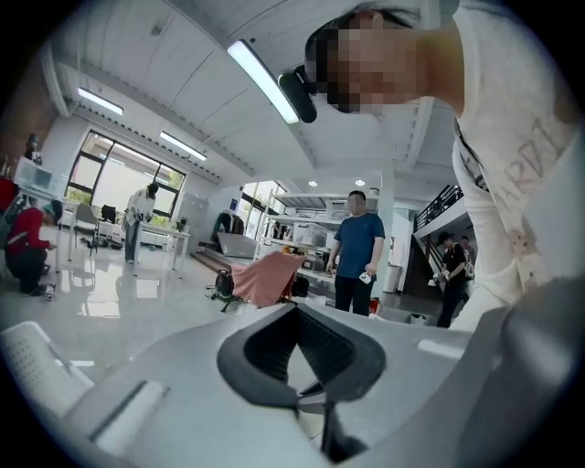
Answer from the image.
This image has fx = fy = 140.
Operator: How far is the spot at pixel column 185, row 165 from me, looking through this camera (metres)? Tell me briefly.
Robot: Maybe 3.41 m.
Operator: Is it the spot at pixel column 312, row 175 or the spot at pixel column 353, row 271 that's farther from the camera? Tell me briefly.
Robot: My answer is the spot at pixel column 312, row 175.
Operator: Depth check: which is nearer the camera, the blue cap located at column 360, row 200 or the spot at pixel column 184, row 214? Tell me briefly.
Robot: I don't see a blue cap.
